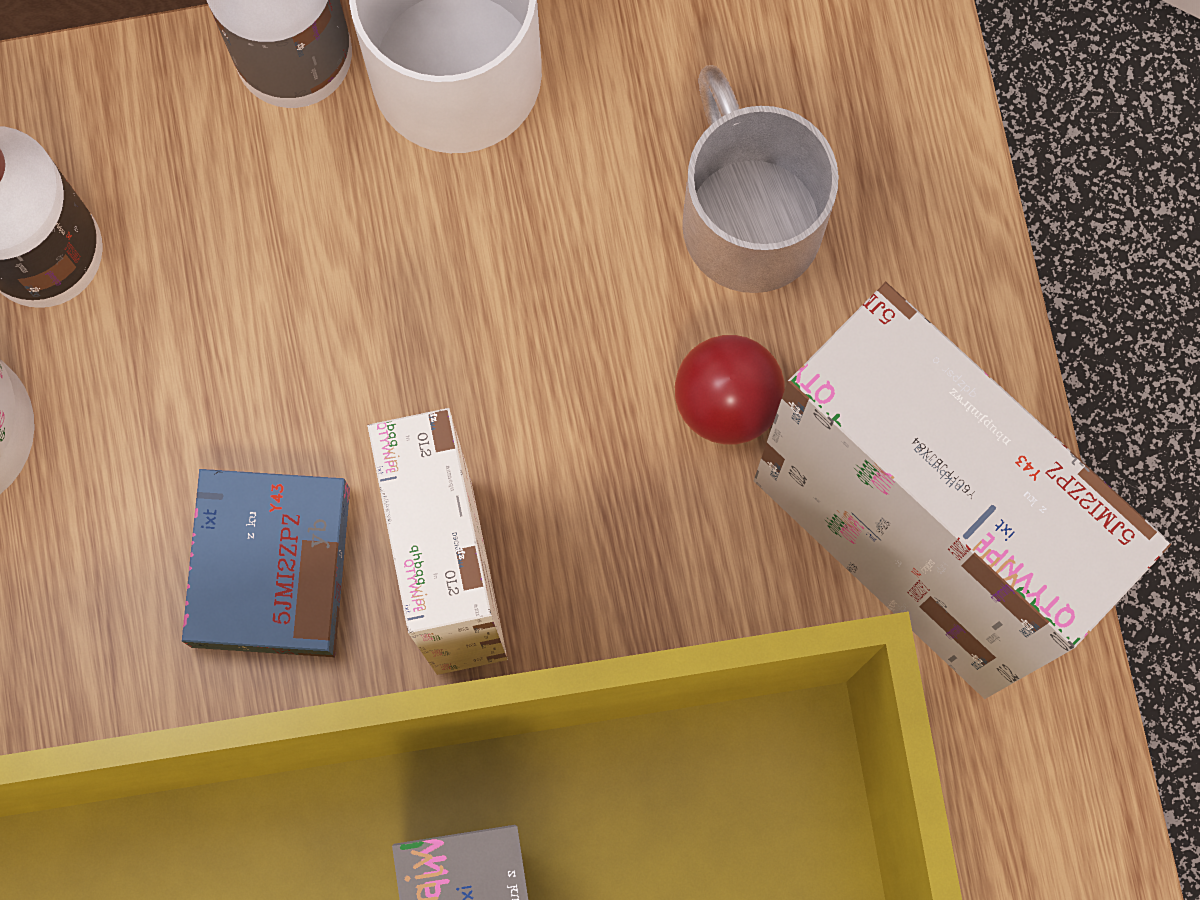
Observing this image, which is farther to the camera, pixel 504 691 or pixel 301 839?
pixel 301 839

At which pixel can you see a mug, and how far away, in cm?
[755,191], 121.5 cm

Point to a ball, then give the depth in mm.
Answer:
(729, 389), 1142 mm

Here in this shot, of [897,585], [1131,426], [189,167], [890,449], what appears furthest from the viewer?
[1131,426]

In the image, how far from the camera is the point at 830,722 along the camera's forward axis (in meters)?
1.162

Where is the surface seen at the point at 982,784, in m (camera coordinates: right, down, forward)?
(0.189, 0.166, 1.159)

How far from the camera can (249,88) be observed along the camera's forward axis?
1.225 meters

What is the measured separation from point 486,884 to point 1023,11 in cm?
122.3

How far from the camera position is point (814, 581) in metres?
1.179

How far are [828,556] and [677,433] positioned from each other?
99mm

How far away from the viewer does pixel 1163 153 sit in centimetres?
194.3

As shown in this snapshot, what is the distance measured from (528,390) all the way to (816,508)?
0.171 m

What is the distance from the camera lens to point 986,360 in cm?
120.1

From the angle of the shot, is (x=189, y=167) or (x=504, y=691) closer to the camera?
(x=504, y=691)

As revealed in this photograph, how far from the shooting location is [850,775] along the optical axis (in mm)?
1157

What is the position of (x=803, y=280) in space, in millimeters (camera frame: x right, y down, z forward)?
(105, -88, 1210)

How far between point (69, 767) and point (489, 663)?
0.808 feet

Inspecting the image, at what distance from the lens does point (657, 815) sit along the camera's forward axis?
1.153 meters

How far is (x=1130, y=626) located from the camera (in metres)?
1.866
